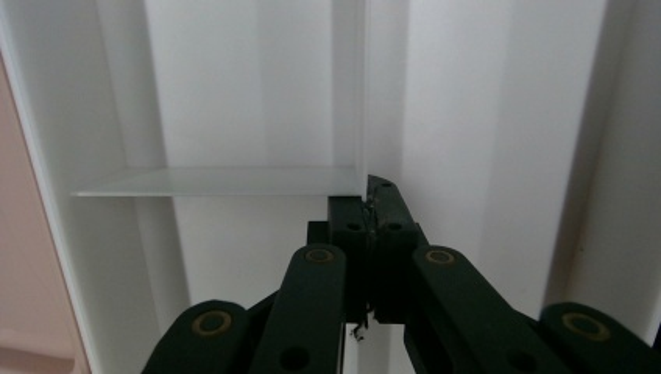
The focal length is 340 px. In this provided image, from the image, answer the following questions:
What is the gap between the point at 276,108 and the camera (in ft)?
0.464

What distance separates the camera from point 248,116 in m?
0.143

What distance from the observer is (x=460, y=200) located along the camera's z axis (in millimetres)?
145

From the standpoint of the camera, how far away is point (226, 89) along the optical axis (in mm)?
139

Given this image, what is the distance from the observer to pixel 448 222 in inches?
5.85

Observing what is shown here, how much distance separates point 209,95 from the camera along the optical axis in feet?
0.459

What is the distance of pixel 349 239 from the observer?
8.0 centimetres

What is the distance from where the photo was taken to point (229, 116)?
0.468ft

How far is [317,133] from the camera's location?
5.72 inches
